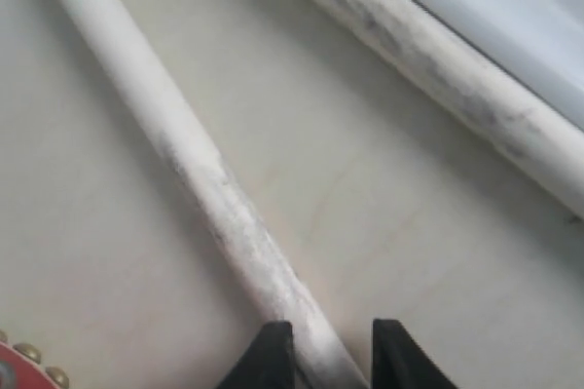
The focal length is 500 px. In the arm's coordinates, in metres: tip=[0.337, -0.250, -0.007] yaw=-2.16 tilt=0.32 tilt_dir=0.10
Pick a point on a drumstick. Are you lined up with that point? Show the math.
Drumstick: at (332, 377)
Going straight down, the gripper lands at: (335, 355)
Error right in the image ≈ 0.000 m
Error up in the image ≈ -0.005 m
Image right, in the arm's axes = (cos(yaw), sin(yaw)) = (cos(-2.16), sin(-2.16)) = (-0.556, -0.831)
Image up, in the arm's axes = (-sin(yaw), cos(yaw)) = (0.831, -0.556)
Move = error right × image right + error up × image up = 0.000 × (-0.556, -0.831) + (-0.005) × (0.831, -0.556) = (-0.004, 0.003) m
New position = tip + move = (0.337, -0.250) + (-0.004, 0.003) = (0.333, -0.247) m
Distance to move = √((-0.004)² + 0.003²) = 0.005 m
Lined up (within 0.02 m)? 0.005 < 0.02, so yes
